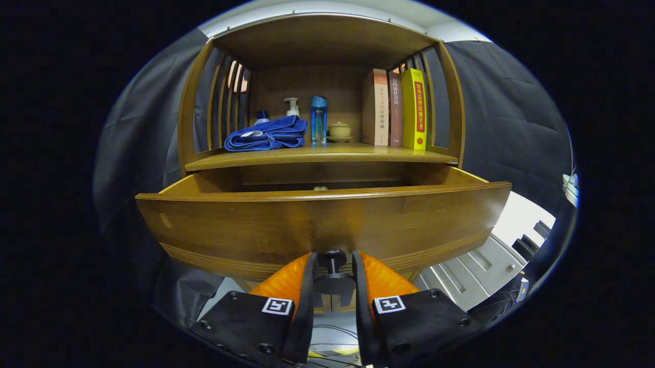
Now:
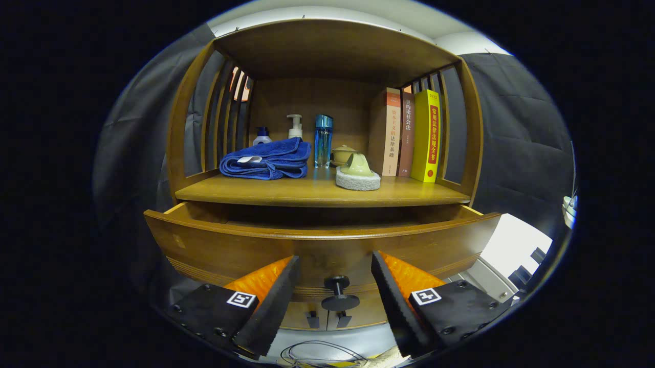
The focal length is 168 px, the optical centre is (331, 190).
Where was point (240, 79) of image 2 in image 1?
[239, 71]
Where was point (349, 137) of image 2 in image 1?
[343, 115]
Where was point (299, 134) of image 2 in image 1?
[296, 113]
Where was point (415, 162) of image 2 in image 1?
[405, 132]
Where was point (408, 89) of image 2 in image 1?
[396, 70]
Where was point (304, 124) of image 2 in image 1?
[300, 106]
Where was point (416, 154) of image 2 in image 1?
[405, 124]
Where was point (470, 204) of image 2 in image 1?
[459, 166]
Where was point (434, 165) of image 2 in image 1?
[423, 134]
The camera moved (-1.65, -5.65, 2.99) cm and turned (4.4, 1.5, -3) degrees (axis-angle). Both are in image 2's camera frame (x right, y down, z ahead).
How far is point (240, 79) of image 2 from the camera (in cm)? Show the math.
In image 1: (239, 71)
Lens distortion: too large to triangulate
Estimated depth ≈ 32.7 cm
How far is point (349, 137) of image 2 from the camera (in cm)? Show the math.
In image 1: (343, 115)
Lens distortion: too large to triangulate
Estimated depth ≈ 54.5 cm
